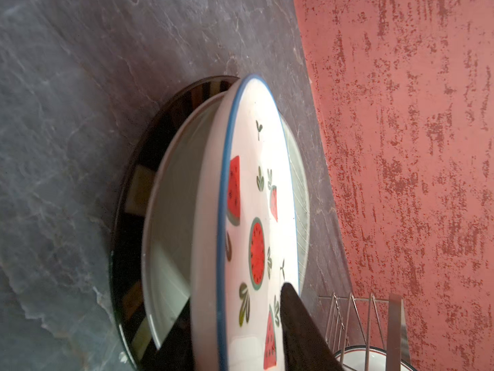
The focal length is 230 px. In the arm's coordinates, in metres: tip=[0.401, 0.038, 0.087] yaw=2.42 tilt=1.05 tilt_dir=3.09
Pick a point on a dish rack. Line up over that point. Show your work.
Dish rack: pixel (396, 346)
Where the gripper would land: (139, 265)
Offset right in the picture ≈ 0.249 m
Offset up in the picture ≈ -0.124 m
Picture right, in the arm's axes = (cos(yaw), sin(yaw)) = (cos(2.42), sin(2.42)) = (-0.751, 0.661)
Picture up, in the arm's axes = (-sin(yaw), cos(yaw)) = (-0.661, -0.751)
Move = offset right * picture right + offset up * picture up = 0.249 * (-0.751, 0.661) + (-0.124) * (-0.661, -0.751) = (-0.105, 0.258) m
New position = tip + move = (0.401, 0.038) + (-0.105, 0.258) = (0.296, 0.296) m
Distance to move = sqrt((-0.105)^2 + 0.258^2) = 0.279 m
Lined up to begin with (within 0.02 m)? 0.279 >= 0.02, so no
